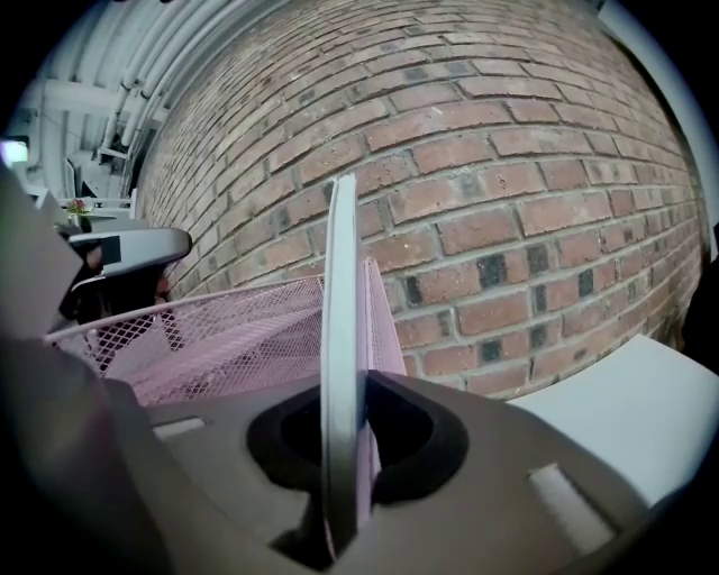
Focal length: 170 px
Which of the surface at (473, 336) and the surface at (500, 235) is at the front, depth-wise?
the surface at (500, 235)

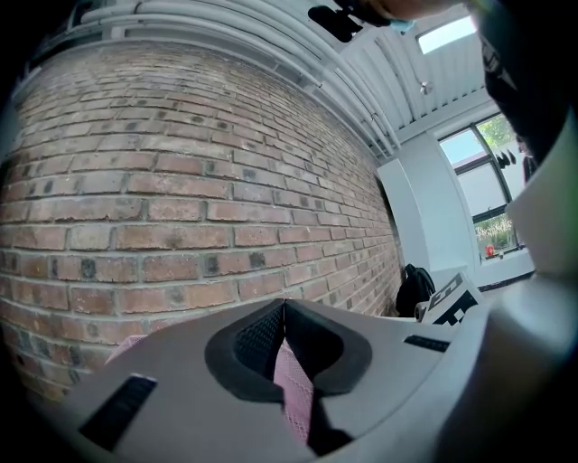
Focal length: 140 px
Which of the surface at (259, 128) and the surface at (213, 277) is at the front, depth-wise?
the surface at (213, 277)

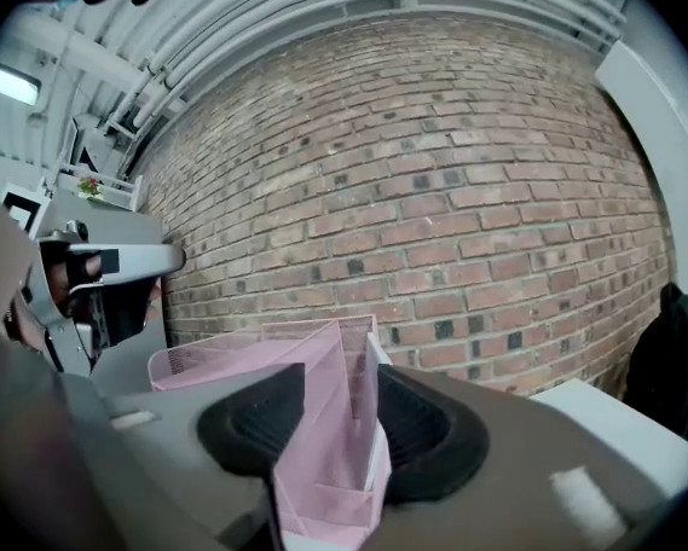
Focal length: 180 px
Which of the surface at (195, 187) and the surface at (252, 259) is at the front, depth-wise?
the surface at (252, 259)

